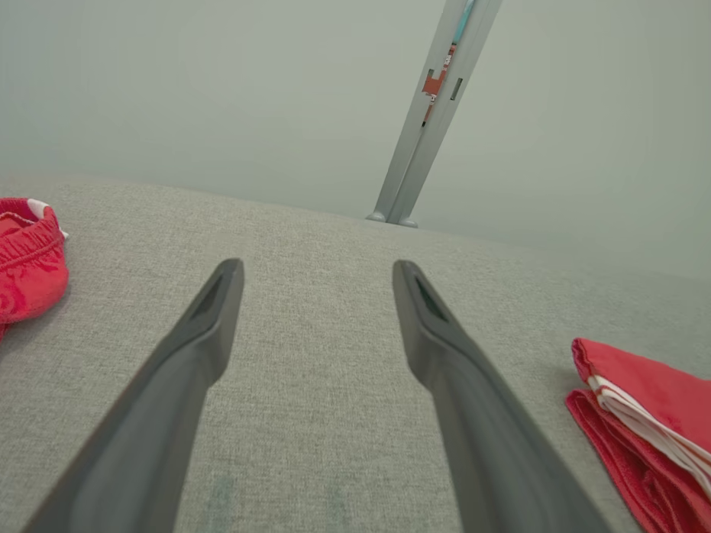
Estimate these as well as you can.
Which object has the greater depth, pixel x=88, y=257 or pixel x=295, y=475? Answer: Probably pixel x=88, y=257.
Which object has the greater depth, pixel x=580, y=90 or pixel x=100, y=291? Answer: Probably pixel x=580, y=90.
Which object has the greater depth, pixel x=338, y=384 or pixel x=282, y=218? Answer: Probably pixel x=282, y=218.
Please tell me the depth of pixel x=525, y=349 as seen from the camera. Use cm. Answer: Roughly 28.6 centimeters.
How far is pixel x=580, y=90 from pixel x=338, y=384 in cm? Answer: Estimated: 67.8 centimeters.
